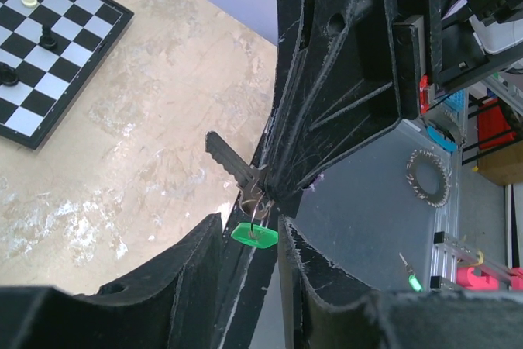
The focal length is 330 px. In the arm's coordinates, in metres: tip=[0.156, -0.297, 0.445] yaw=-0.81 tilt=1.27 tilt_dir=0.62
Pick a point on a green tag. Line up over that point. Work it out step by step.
Green tag: at (263, 238)
Where the gripper would land: (249, 220)
Error right in the picture ≈ 0.009 m
Error up in the picture ≈ -0.006 m
Picture right, in the arm's axes = (cos(yaw), sin(yaw)) = (cos(-0.81), sin(-0.81)) = (0.689, -0.724)
Picture up, in the arm's axes = (-sin(yaw), cos(yaw)) = (0.724, 0.689)
Move = error right · picture right + error up · picture up = 0.009 · (0.689, -0.724) + (-0.006) · (0.724, 0.689) = (0.002, -0.011) m
Goal = tip + move = (0.156, -0.297) + (0.002, -0.011) = (0.158, -0.308) m
Length of the move = √(0.002² + (-0.011)²) = 0.011 m
Lined up before the move (within 0.02 m)? 0.011 < 0.02, so yes
